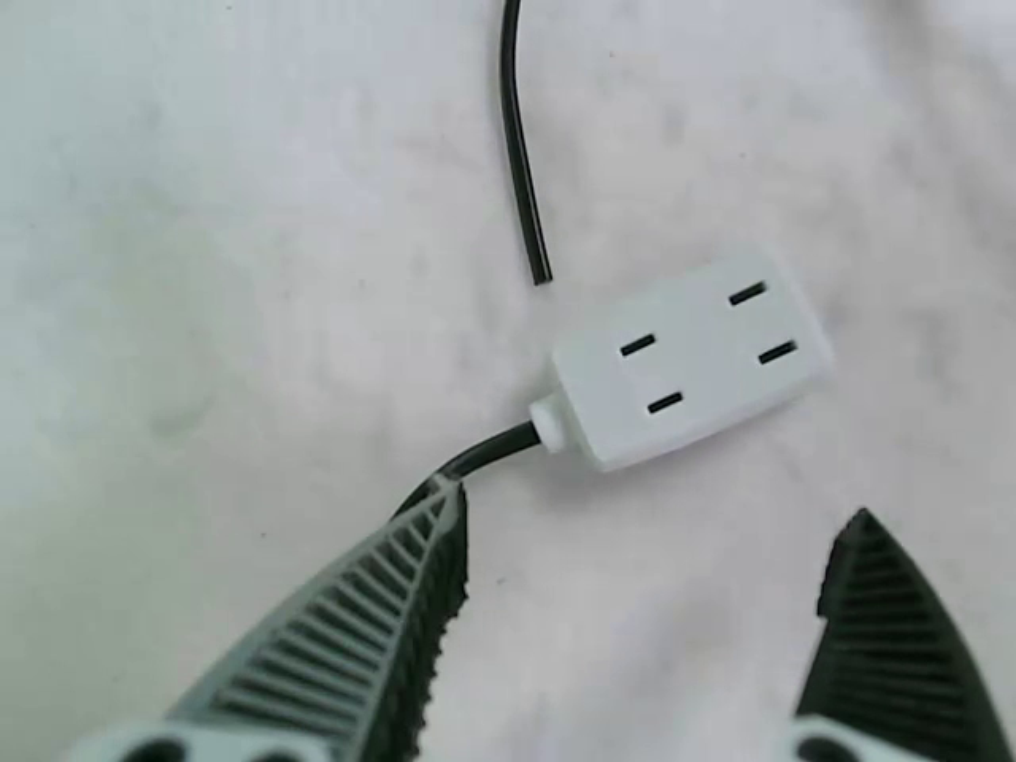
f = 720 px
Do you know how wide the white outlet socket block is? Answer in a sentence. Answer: From the image, the width of the white outlet socket block is estimated at 1.2 inches.
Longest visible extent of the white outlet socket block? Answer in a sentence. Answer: The maximum extent of the white outlet socket block is roughly 1.8 inches.
